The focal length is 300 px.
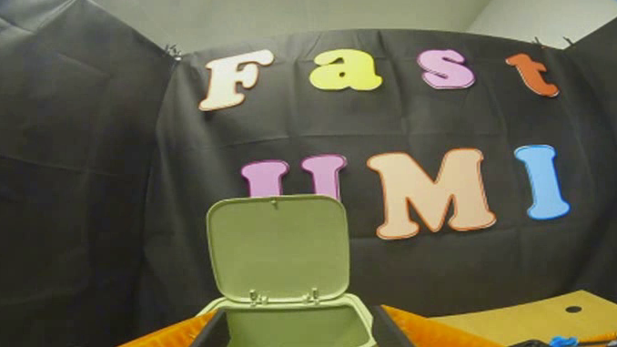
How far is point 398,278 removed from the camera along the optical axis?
74.0 centimetres

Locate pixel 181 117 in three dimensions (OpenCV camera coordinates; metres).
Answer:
(-0.461, -0.240, 0.965)

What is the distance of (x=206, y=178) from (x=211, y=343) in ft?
2.720

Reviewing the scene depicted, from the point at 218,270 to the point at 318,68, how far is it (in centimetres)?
84.5

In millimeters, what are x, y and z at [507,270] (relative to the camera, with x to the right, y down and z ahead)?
(600, 308, 662)

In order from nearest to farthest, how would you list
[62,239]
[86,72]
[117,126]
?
1. [62,239]
2. [86,72]
3. [117,126]

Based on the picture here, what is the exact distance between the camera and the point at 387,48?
0.956 metres

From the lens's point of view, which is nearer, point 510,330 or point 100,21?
point 510,330

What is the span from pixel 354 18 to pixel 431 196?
231.4cm

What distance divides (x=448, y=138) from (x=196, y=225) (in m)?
0.849

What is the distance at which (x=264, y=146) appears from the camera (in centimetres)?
86.5

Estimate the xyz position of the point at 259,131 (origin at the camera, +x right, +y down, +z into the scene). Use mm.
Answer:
(-152, -151, 885)

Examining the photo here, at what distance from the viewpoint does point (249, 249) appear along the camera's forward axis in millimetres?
368

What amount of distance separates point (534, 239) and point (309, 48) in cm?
107.3

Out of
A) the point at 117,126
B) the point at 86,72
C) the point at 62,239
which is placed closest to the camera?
the point at 62,239

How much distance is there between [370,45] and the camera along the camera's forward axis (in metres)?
0.979

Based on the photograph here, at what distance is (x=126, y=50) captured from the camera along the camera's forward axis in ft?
2.616

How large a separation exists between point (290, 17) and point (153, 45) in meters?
1.694

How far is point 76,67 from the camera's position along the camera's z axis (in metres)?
0.573

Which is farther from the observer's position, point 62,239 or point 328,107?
point 328,107

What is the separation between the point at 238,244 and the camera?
0.367 m

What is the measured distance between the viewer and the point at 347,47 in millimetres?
988
